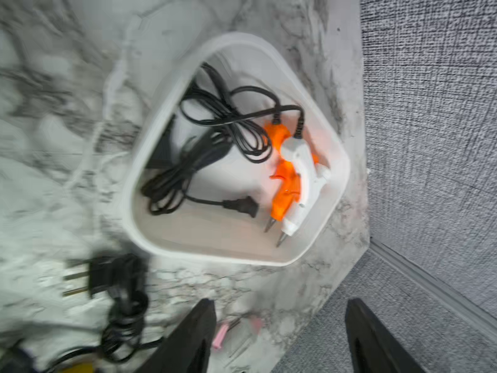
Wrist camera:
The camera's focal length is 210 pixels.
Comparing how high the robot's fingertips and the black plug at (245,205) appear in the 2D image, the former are lower.
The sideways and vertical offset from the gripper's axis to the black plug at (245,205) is 1.6 inches left and 1.7 inches down.
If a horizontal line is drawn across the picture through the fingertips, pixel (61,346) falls below it.
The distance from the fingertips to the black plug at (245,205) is 6.7 inches.
